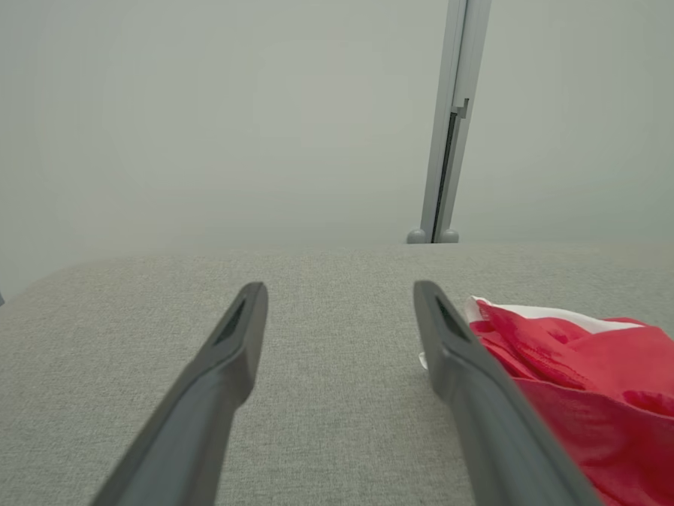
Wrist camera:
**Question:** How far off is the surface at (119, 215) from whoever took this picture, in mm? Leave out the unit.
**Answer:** 774

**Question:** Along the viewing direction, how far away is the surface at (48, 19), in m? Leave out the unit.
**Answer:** 0.603

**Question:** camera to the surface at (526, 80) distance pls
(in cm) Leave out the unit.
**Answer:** 67.0

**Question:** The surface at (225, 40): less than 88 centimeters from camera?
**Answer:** yes

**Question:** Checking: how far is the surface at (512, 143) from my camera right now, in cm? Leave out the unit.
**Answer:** 72.6

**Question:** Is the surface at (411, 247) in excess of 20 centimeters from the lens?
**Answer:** yes

